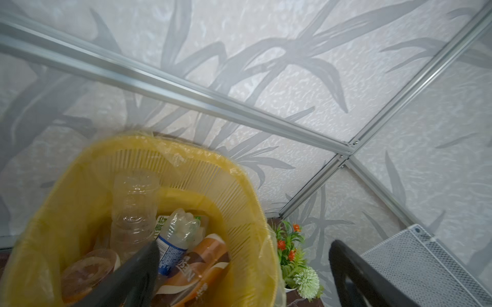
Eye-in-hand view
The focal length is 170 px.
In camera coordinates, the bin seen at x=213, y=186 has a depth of 356 mm.
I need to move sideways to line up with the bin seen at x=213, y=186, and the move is 62 mm left.
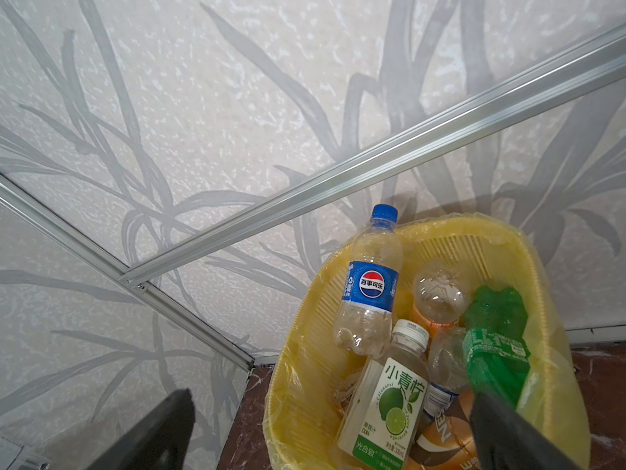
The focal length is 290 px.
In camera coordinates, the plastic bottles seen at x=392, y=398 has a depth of 304 mm.
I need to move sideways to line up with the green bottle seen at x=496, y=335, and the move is 159 mm right.
